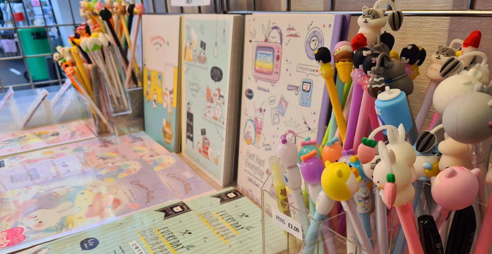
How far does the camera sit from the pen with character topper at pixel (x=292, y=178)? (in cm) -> 50.6
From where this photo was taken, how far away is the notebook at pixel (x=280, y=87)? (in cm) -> 67.2
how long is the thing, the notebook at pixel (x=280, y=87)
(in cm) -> 24.1
